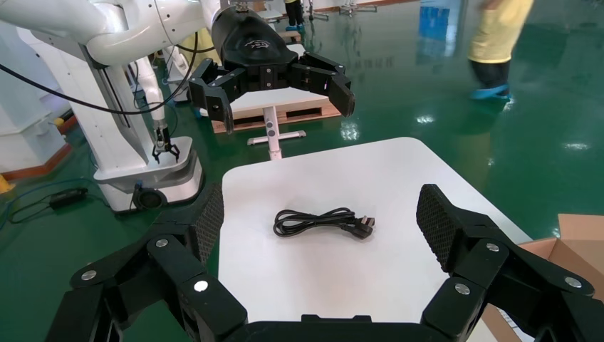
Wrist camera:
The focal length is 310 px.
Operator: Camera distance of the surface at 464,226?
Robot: 11.4 cm
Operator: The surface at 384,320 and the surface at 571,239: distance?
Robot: 34.0 cm
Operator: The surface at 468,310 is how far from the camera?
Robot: 7.4 cm
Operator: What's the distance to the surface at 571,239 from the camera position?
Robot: 50.5 cm
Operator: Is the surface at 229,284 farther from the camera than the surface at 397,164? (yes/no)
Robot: No
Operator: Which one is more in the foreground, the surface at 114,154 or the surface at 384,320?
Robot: The surface at 384,320
